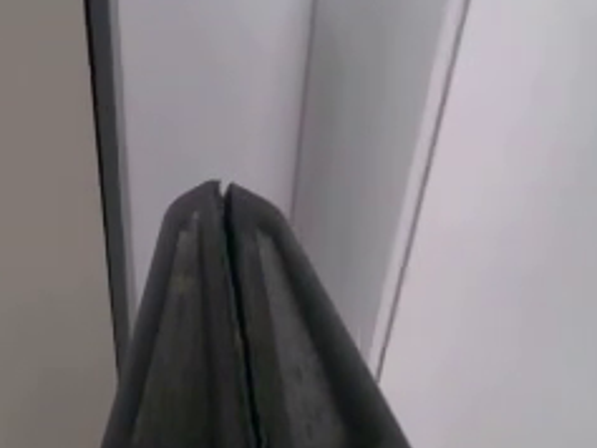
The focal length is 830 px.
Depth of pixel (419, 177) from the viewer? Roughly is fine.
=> It's about 57 cm away.
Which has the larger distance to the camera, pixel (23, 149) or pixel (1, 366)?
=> Pixel (1, 366) is further away.
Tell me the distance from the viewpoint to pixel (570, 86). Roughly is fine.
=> Depth: 54 cm.
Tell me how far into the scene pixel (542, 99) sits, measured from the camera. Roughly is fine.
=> That's 55 cm.
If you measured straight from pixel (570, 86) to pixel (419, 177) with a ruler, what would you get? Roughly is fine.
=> Roughly 10 cm.
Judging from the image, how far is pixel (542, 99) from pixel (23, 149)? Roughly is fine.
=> Straight line: 33 cm.
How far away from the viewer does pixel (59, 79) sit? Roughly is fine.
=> It's 49 cm away.
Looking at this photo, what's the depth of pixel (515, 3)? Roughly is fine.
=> It's about 50 cm away.
